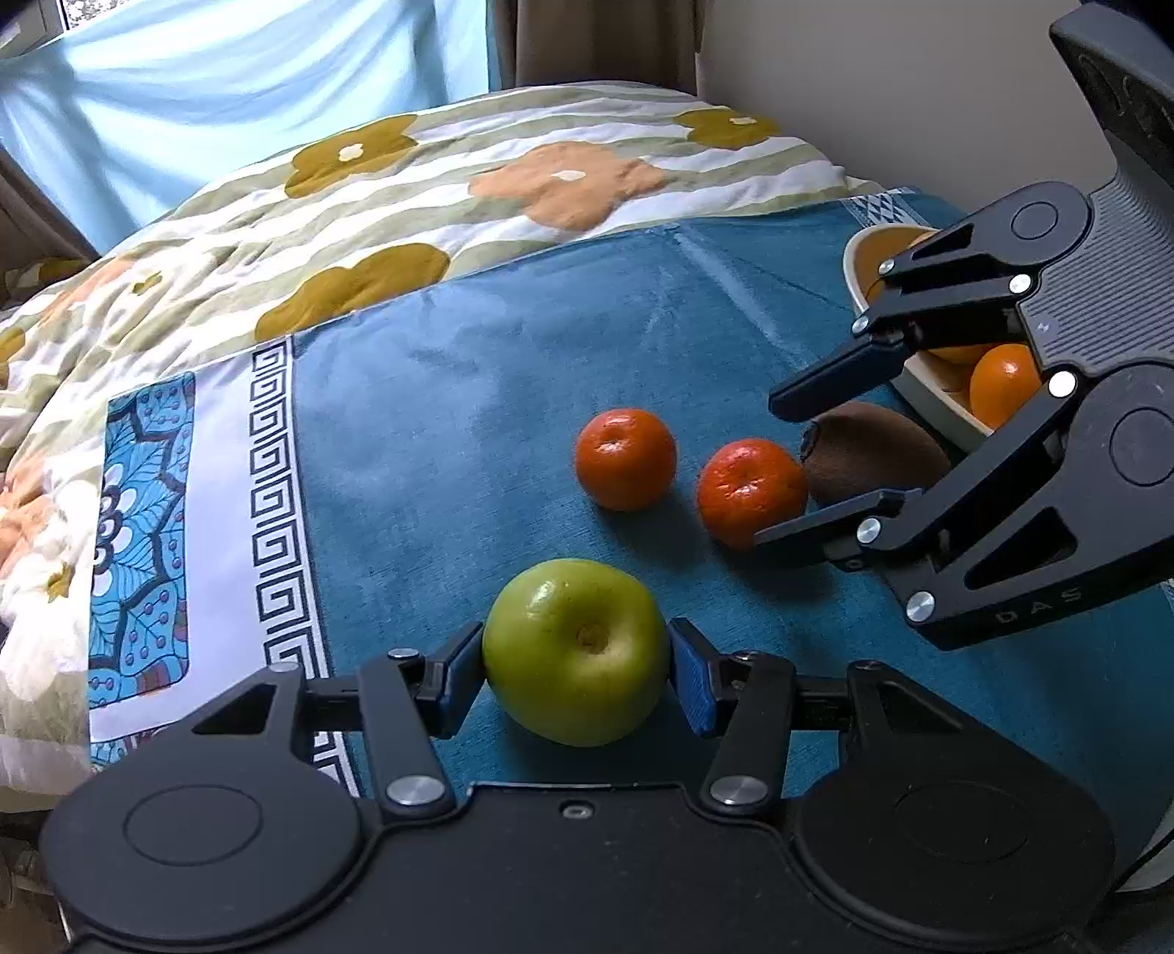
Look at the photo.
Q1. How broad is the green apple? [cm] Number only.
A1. 4.7

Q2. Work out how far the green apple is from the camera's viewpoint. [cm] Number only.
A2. 12.9

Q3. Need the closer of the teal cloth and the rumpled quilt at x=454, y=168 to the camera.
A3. teal cloth

